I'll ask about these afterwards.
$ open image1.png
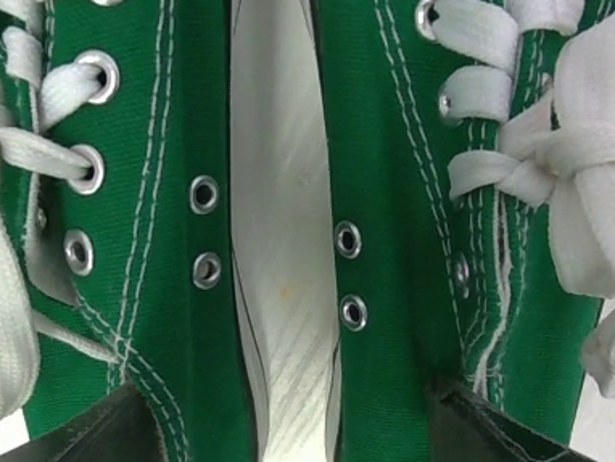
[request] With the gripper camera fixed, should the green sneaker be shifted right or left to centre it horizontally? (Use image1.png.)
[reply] right
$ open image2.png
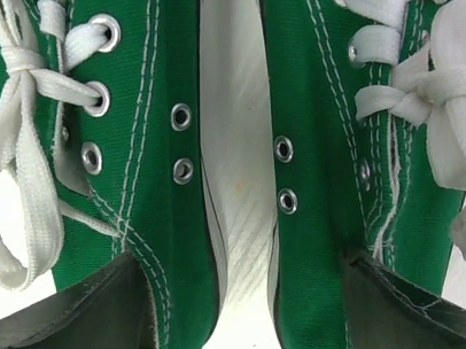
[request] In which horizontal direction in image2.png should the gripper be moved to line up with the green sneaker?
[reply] left
